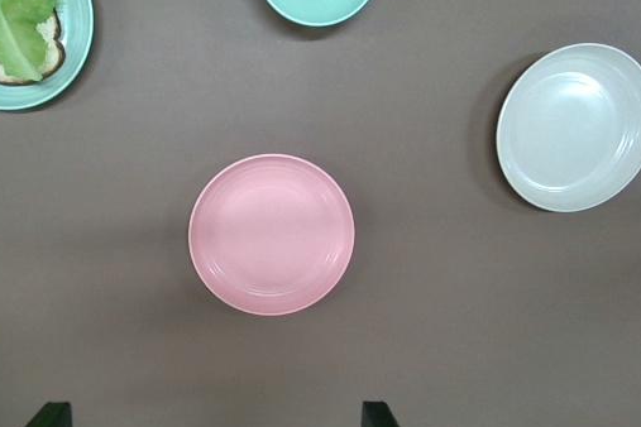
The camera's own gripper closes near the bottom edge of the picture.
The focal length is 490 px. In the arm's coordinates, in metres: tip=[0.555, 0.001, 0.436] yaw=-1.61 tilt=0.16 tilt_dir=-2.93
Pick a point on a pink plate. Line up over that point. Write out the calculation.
Pink plate: at (272, 225)
Spot straight below the gripper: (225, 192)
Error right in the picture ≈ 0.057 m
Error up in the picture ≈ -0.044 m
Picture right, in the arm's axes = (cos(yaw), sin(yaw)) = (cos(-1.61), sin(-1.61)) = (-0.039, -0.999)
Picture up, in the arm's axes = (-sin(yaw), cos(yaw)) = (0.999, -0.039)
Move = error right * picture right + error up * picture up = 0.057 * (-0.039, -0.999) + (-0.044) * (0.999, -0.039) = (-0.046, -0.055) m
New position = tip + move = (0.555, 0.001) + (-0.046, -0.055) = (0.509, -0.054) m
Distance to move = sqrt((-0.046)^2 + (-0.055)^2) = 0.072 m
Lined up before the move (within 0.02 m)? 0.072 >= 0.02, so no
